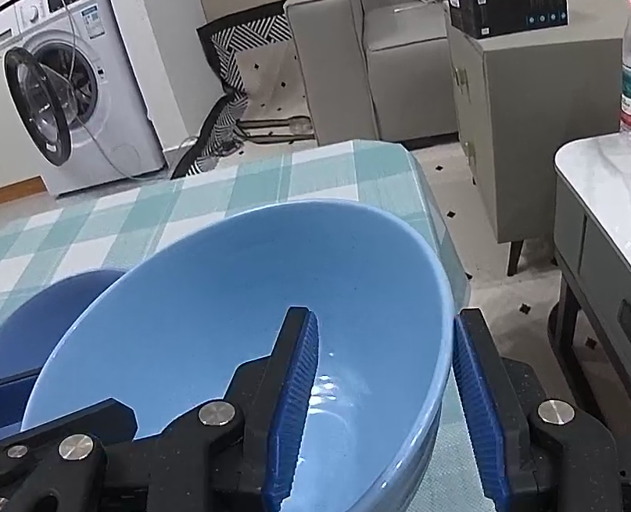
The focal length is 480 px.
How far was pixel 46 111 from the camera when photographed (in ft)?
5.210

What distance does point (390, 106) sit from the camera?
4.360 ft

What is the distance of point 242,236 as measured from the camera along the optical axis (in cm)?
21.2

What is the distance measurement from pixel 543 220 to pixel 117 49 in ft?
4.892

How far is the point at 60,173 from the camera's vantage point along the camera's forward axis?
181.0 cm

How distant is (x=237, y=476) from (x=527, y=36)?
2.513 ft

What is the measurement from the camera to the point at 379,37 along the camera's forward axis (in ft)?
4.184

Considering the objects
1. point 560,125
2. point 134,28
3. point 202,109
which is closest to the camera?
point 560,125

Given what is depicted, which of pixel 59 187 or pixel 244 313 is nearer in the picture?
pixel 244 313

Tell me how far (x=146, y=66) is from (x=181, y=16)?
12.15 inches

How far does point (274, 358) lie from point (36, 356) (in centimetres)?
30.6

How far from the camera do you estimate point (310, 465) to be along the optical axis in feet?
0.596

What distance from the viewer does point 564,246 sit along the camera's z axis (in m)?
0.629

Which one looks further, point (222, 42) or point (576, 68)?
point (222, 42)

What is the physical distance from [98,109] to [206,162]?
480mm

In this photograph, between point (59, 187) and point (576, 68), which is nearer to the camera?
point (576, 68)

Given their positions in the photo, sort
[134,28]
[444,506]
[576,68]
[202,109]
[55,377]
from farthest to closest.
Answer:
[202,109], [134,28], [576,68], [444,506], [55,377]

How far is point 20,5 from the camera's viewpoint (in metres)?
1.368

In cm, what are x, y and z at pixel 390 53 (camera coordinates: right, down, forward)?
(19.6, -54.9, 121.2)

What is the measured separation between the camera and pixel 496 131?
0.704 metres

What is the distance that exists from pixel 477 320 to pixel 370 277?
0.214ft

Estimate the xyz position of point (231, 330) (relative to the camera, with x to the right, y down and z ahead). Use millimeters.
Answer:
(-39, 34, 217)

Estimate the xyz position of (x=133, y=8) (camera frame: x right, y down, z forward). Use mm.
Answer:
(-661, -824, 1418)
